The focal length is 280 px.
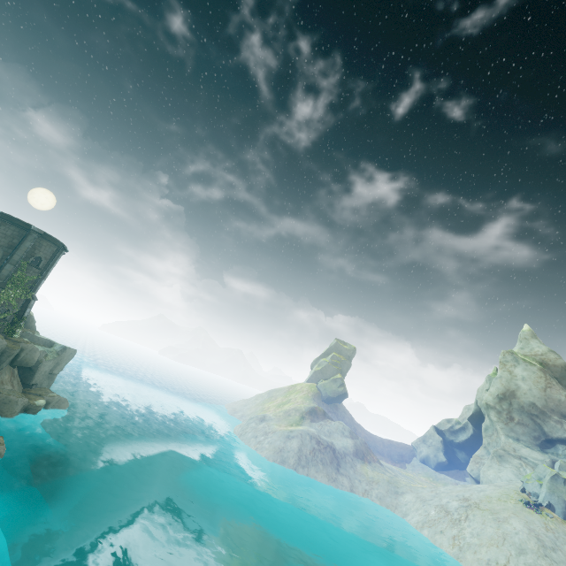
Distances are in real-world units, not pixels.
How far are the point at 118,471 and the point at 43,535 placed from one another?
1904 cm

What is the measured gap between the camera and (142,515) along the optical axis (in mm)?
29422

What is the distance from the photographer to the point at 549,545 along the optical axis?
84.0ft

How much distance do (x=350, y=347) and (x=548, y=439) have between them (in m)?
41.3

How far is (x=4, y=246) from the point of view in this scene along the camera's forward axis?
25078mm

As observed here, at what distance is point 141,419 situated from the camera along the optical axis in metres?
61.1

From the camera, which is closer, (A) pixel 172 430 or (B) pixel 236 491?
(B) pixel 236 491

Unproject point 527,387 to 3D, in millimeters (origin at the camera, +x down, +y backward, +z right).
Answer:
(16166, -43656, 37722)

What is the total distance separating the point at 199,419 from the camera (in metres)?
61.2

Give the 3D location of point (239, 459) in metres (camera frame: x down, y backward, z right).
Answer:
(23.48, -37.66, -5.82)

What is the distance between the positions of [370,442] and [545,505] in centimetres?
3519

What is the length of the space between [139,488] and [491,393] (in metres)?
52.4

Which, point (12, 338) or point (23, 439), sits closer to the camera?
point (23, 439)

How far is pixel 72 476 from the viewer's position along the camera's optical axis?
2930 centimetres

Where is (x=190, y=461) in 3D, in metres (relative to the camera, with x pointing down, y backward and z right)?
(24.83, -39.44, -12.88)

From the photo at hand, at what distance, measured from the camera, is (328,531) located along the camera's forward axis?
28.3 meters

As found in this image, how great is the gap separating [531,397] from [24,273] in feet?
216

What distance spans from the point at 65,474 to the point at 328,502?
28176 millimetres

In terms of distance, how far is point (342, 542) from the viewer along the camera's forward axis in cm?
2756

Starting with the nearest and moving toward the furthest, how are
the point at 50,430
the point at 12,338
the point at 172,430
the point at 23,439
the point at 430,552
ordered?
the point at 23,439
the point at 12,338
the point at 430,552
the point at 50,430
the point at 172,430

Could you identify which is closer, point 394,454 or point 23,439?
point 23,439

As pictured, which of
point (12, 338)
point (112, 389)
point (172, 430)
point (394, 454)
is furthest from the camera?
point (112, 389)

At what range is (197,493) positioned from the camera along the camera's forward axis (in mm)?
30297
